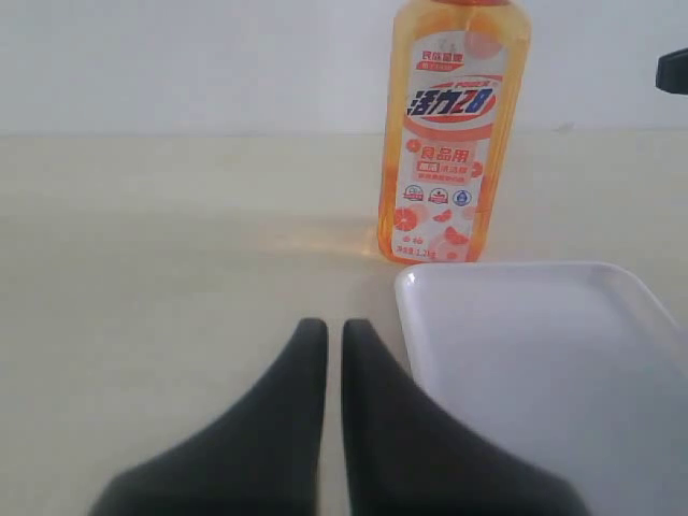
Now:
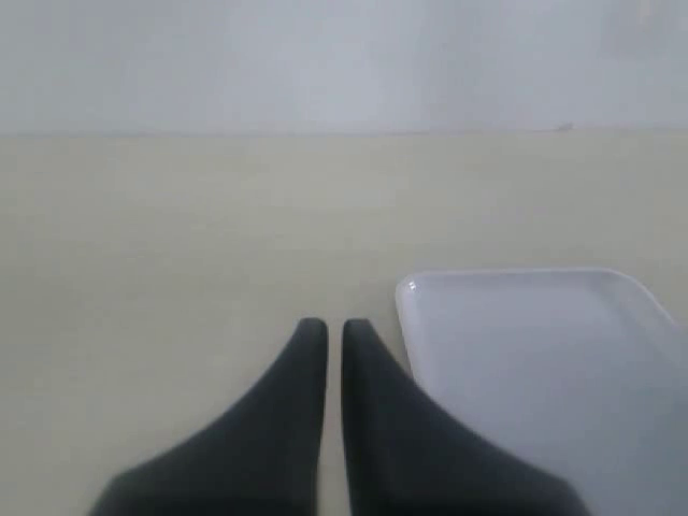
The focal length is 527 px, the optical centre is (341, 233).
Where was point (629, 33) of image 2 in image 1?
[626, 30]
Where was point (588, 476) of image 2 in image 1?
[589, 471]
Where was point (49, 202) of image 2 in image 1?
[47, 201]
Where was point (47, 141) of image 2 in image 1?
[44, 140]
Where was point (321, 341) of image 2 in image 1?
on the gripper
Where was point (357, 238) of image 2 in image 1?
[356, 235]
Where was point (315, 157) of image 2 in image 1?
[313, 155]
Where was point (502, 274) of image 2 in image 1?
[501, 271]
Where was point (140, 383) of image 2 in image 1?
[139, 381]
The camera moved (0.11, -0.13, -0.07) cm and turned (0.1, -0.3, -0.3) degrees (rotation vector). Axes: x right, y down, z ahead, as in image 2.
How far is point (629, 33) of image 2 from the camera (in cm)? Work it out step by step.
In image 1: (626, 30)
Lens distortion: small
Corrected for the turn = (626, 30) rotated by (-0.1, 0.3, 0.3) degrees = (630, 32)
Disparity in x = 630 - 629 = 1 px, too small to triangulate
Depth by eye ≈ 59.2 cm
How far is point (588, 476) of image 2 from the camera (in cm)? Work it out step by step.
In image 1: (589, 471)
Lens distortion: small
Corrected for the turn = (589, 471) rotated by (-0.1, 0.3, 0.3) degrees = (591, 474)
Disparity in x = 591 - 588 = 3 px, too small to triangulate
Depth by eye ≈ 28.0 cm
